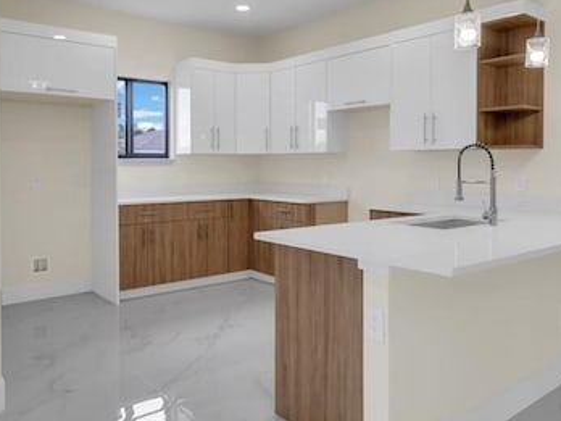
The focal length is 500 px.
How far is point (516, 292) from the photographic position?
2.57 meters

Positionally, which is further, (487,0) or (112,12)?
(112,12)

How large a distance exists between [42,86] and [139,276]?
73.9 inches

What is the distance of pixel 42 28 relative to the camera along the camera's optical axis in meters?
3.78

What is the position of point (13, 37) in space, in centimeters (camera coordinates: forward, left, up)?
(366, 206, 133)

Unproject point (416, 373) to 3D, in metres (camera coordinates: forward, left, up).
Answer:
(2.04, -0.53, -0.63)

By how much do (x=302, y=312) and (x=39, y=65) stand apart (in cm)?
296

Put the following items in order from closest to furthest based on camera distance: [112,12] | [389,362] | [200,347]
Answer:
1. [389,362]
2. [200,347]
3. [112,12]

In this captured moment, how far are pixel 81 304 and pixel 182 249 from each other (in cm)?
104

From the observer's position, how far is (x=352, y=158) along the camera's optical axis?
5026mm

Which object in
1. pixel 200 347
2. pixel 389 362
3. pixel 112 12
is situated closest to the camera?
pixel 389 362

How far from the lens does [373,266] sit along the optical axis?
1.92 m

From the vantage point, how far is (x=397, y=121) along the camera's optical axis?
4.13 metres

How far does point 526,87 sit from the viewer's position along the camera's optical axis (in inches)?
143

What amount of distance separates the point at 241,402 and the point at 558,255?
76.6 inches

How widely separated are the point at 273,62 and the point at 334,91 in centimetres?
146

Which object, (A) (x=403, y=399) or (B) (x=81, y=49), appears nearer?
(A) (x=403, y=399)

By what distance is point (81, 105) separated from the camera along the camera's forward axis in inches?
181

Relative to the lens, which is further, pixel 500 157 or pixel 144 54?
pixel 144 54

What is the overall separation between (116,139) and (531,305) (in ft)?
10.9

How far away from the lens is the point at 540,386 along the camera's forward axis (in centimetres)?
277

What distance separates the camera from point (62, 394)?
269cm

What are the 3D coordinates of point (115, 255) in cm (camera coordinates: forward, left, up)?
(435, 146, -39)
